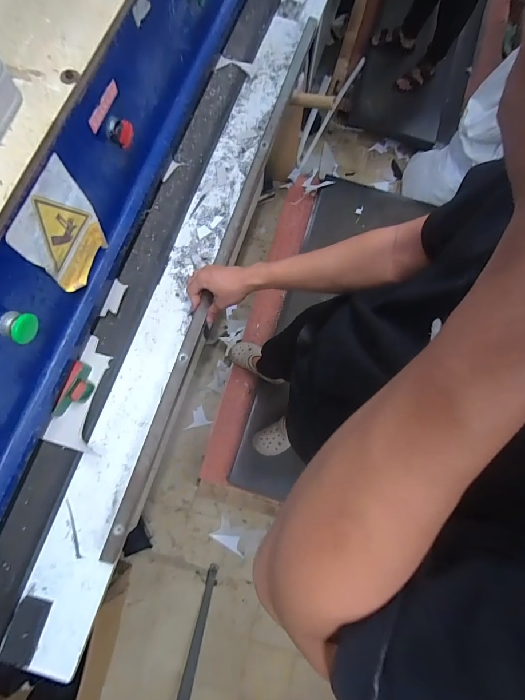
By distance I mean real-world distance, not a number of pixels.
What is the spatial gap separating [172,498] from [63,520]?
1066 millimetres

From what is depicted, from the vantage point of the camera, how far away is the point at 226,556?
1515 millimetres

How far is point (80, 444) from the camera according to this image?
0.557 meters

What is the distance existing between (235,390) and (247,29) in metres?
1.209

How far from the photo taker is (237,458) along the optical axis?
138.9 centimetres

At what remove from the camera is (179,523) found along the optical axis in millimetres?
1522

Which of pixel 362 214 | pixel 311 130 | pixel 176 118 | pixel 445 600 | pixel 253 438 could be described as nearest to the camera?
pixel 445 600

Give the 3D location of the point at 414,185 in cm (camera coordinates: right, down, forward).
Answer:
(77.8, -84.6, 170.3)

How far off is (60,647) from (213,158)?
3.083 feet

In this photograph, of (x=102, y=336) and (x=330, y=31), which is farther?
(x=330, y=31)

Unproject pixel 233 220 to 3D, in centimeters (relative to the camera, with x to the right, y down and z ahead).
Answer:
(-5.9, -26.4, 67.7)

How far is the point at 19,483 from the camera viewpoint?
51.5 cm

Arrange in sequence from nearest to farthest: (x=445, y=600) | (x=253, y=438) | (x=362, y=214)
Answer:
1. (x=445, y=600)
2. (x=253, y=438)
3. (x=362, y=214)

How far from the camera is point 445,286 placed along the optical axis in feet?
0.983

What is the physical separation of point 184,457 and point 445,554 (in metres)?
1.552

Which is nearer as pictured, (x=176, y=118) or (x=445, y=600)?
(x=445, y=600)

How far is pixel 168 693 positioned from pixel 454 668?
68.62 inches

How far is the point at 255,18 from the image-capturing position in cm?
80.7

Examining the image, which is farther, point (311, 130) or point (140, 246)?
point (311, 130)

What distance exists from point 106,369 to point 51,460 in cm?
17.2

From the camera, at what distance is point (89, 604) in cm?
54.0

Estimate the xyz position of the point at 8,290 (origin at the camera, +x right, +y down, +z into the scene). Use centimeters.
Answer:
(-31.7, -7.4, 41.4)

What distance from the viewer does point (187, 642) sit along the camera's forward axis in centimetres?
134.3
